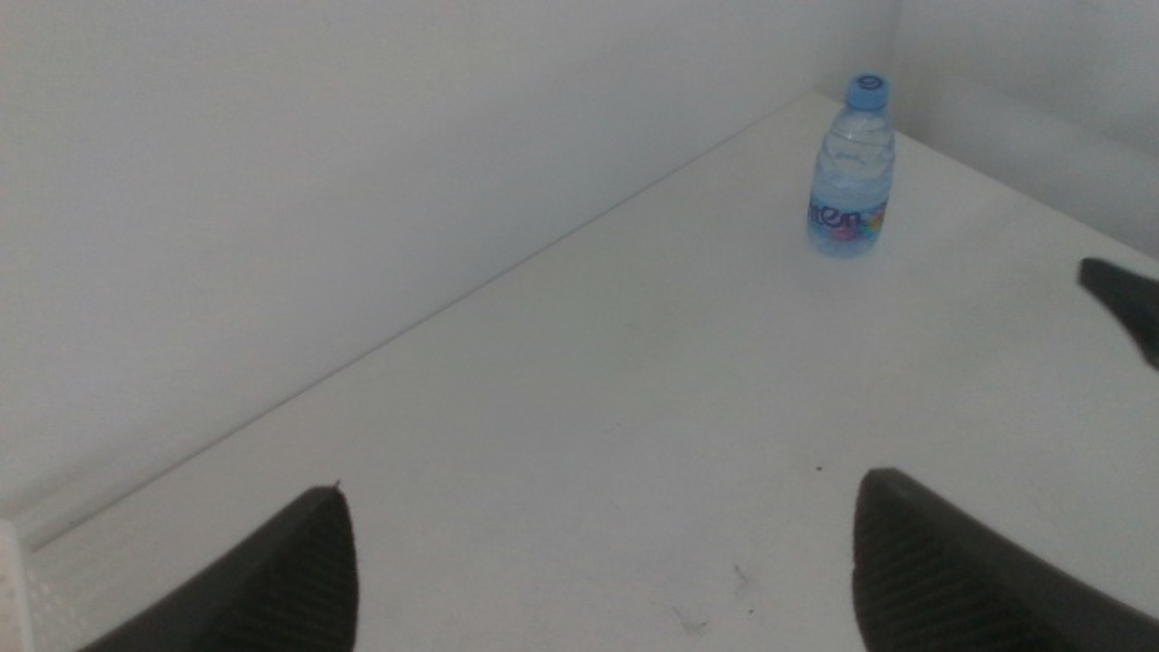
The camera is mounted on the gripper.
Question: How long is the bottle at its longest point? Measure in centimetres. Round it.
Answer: Roughly 16 centimetres.

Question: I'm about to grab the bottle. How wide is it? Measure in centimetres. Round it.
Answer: Roughly 6 centimetres.

